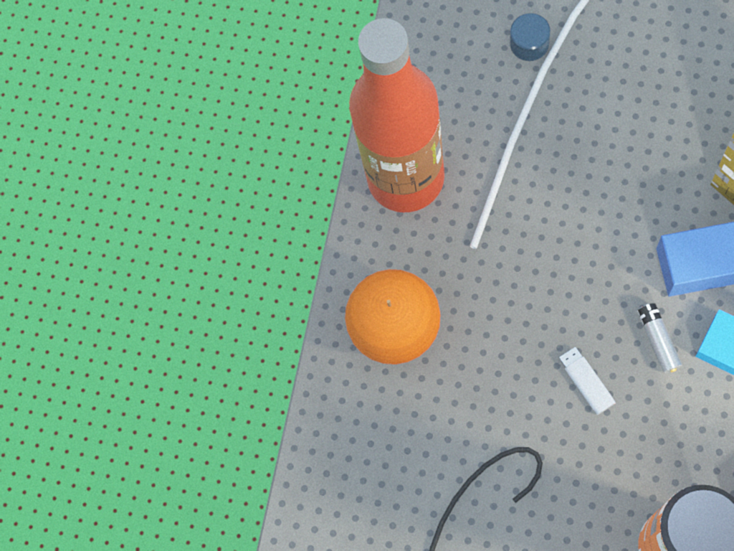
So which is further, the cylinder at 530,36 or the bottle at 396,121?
cylinder

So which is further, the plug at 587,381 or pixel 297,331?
pixel 297,331

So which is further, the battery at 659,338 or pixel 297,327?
pixel 297,327

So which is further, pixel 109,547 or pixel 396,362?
pixel 109,547

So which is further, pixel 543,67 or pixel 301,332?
pixel 301,332

